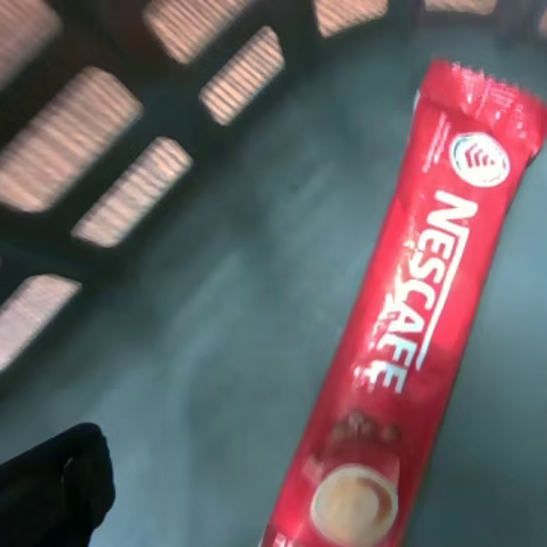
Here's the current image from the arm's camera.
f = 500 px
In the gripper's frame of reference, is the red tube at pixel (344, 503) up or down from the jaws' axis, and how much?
down: 2.0 centimetres
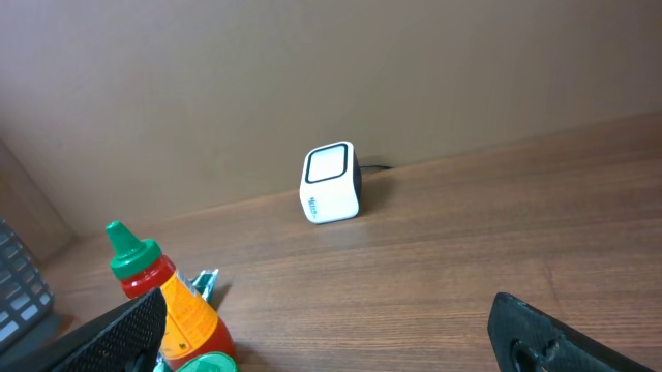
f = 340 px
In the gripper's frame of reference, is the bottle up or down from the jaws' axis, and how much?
down: 18.5 centimetres
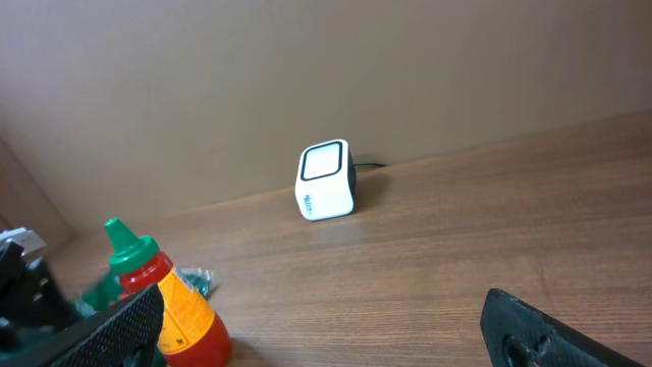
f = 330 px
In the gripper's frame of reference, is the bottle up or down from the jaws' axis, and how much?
down: 19.0 centimetres
